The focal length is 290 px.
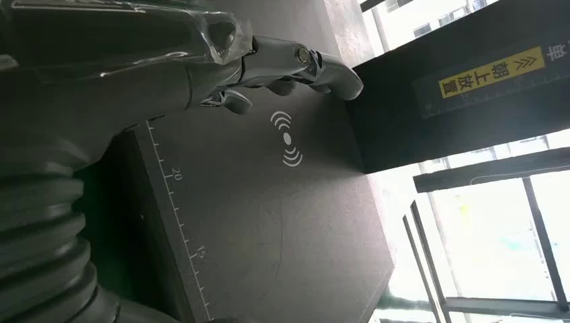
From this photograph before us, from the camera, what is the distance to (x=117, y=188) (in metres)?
0.151

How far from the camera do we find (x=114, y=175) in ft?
0.493

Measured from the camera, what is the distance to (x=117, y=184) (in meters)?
0.151

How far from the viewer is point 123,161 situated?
149mm

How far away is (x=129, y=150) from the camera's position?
148mm
